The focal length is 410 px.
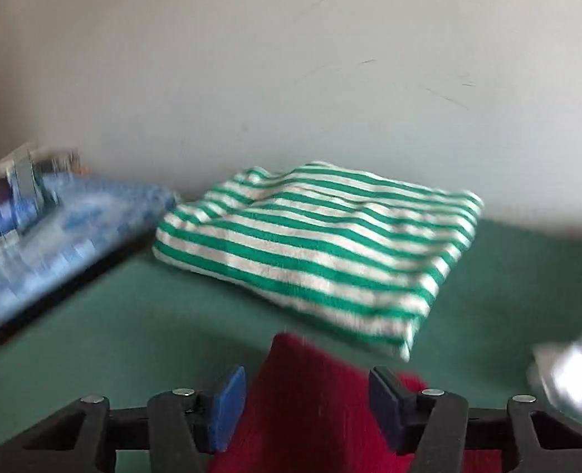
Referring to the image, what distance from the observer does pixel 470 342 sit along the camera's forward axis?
0.818 feet

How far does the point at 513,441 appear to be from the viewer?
0.063 metres

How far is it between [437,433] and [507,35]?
395 mm

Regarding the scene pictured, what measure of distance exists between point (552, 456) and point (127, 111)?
2.673 feet

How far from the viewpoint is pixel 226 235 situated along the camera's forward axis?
0.334 m

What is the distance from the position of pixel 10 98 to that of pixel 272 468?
1.409 metres

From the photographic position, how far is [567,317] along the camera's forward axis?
250 millimetres

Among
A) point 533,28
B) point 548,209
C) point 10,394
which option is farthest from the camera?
point 548,209

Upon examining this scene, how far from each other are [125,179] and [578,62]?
2.675 feet

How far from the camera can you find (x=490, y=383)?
0.216 m

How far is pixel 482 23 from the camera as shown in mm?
339

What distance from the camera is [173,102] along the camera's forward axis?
649 mm

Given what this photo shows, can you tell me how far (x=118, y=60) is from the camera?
677 millimetres

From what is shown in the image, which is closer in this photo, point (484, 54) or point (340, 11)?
point (484, 54)

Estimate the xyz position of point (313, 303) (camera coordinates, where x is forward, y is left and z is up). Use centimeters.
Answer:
(27.8, -1.5, -4.6)

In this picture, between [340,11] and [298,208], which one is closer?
[298,208]

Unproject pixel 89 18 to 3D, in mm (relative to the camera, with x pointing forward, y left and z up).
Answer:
(671, 401, 442)

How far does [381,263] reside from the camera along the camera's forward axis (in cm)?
28.4

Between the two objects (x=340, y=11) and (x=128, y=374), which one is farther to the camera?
(x=340, y=11)

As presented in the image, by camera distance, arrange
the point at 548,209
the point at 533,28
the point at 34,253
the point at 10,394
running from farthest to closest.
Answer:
1. the point at 34,253
2. the point at 548,209
3. the point at 533,28
4. the point at 10,394

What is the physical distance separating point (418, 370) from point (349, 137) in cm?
32.8

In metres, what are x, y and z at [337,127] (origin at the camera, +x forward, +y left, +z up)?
(0.498, -0.056, 0.135)

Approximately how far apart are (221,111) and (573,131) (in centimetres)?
47.5
